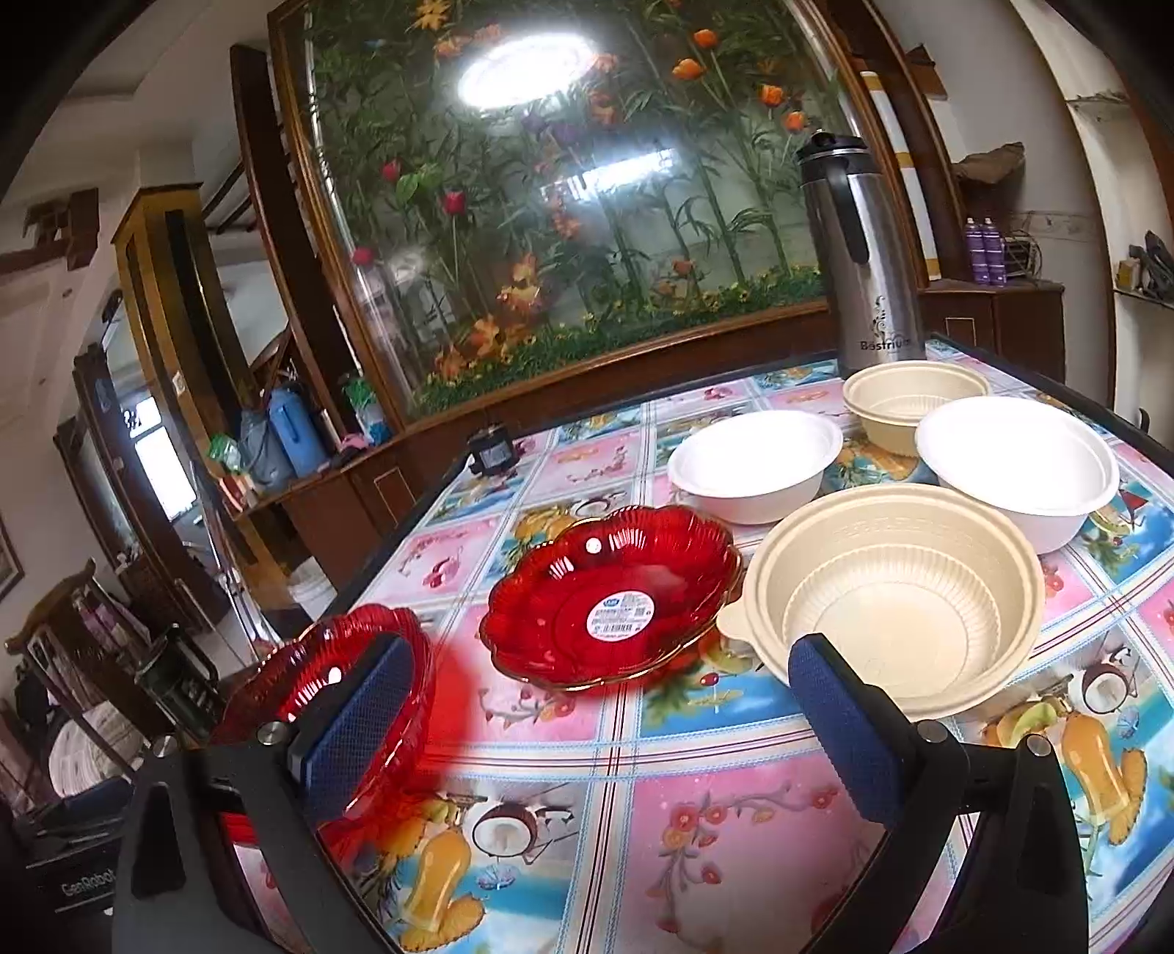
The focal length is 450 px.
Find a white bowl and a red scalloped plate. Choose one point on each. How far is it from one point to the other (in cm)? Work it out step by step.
White bowl: pixel (748, 468), depth ≈ 35.1 cm
Red scalloped plate: pixel (601, 604), depth ≈ 28.8 cm
Difference in the image plane ≈ 15.1 cm
Depth difference = 35.1 - 28.8 = 6.3 cm
Straight-line distance = sqrt(difference in the image plane^2 + depth difference^2) = sqrt(15.1^2 + 6.3^2) = 16.4 cm
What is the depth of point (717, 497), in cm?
27.5
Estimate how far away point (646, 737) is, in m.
0.190
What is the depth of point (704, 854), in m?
0.130
